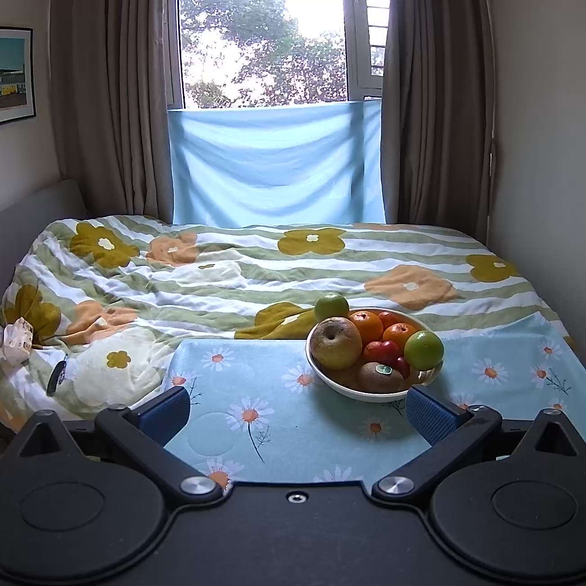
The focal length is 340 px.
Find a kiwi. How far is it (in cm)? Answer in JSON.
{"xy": [376, 377], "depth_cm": 41.6}
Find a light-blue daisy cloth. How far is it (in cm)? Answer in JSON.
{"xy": [266, 420], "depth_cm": 41.8}
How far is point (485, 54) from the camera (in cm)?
102.7
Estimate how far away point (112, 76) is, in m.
1.14
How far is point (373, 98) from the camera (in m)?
1.43
